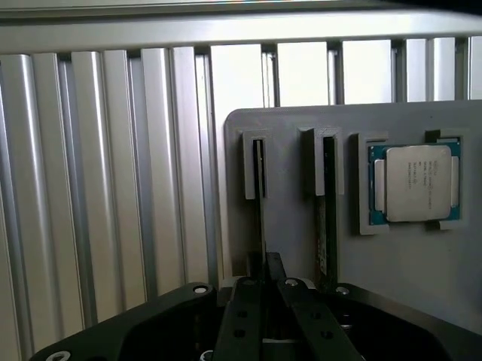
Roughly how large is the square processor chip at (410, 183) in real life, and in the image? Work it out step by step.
Actual size ≈ 5.1 cm
Edge pixels: (370, 185), (458, 181)
Apparent size = √((458 − 370)² + (185 − 181)²) = 88 px
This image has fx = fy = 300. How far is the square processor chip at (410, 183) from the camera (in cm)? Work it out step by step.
Distance = focal length × actual size / apparent size = 300 × 5.1 / 88 = 17.4 cm
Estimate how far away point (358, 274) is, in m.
0.180
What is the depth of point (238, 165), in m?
0.174
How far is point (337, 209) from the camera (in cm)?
15.0
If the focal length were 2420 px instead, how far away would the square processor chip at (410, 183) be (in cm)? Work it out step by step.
Distance = focal length × actual size / apparent size = 2420 × 5.1 / 88 = 140.2 cm
